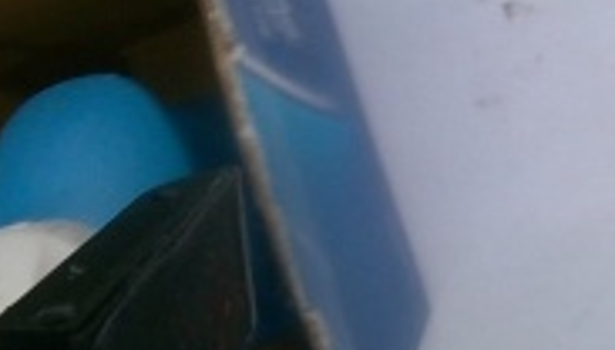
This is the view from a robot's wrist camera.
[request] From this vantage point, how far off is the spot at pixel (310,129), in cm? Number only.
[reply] 21.2
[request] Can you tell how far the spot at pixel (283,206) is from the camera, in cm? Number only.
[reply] 16.6
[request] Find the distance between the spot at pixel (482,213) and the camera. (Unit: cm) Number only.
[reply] 31.6
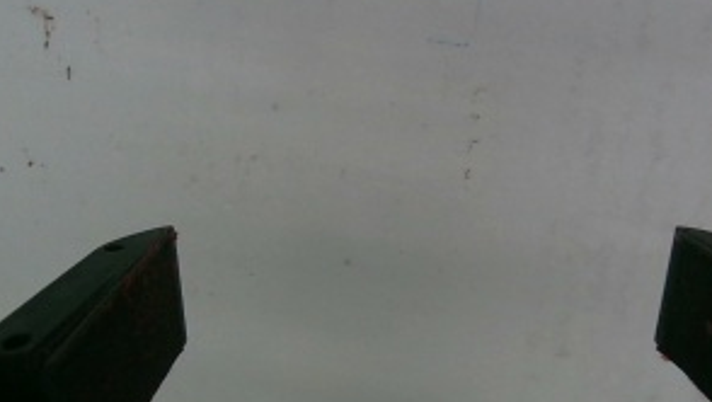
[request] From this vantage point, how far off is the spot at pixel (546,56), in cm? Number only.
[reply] 18.3
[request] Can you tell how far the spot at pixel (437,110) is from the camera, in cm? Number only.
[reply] 19.2
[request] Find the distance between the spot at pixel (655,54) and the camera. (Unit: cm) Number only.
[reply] 17.8
